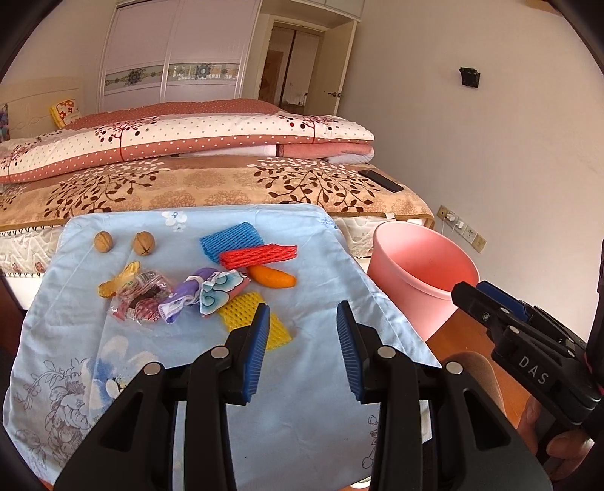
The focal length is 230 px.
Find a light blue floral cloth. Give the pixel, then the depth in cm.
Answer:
(321, 272), 33.4 cm

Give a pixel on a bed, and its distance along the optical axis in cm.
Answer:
(211, 184), 48.5 cm

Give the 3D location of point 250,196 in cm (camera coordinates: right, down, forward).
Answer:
(-11.4, -11.5, 49.2)

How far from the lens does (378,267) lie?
360mm

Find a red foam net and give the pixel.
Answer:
(258, 256)

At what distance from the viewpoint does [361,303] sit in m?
0.288

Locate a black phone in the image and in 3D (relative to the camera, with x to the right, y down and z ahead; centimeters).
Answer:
[380,181], at (24.9, -21.7, 69.3)

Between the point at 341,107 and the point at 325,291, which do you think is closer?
the point at 325,291

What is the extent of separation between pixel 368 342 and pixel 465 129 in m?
1.612

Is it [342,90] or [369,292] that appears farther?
[342,90]

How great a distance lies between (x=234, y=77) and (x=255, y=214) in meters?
2.405

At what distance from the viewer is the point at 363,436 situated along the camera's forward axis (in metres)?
0.148

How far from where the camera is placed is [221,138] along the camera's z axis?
0.587 m

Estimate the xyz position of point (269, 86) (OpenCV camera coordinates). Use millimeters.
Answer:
(-501, -2431, 2842)

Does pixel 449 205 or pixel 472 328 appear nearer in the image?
pixel 472 328

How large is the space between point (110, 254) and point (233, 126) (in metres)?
0.492

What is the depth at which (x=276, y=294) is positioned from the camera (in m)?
0.285

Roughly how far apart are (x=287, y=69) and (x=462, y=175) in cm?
298.8

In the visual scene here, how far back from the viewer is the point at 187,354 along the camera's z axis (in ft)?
0.625

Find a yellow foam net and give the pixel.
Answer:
(242, 312)

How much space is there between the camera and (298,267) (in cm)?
33.4

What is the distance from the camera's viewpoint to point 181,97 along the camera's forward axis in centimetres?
184.4

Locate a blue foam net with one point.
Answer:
(230, 242)
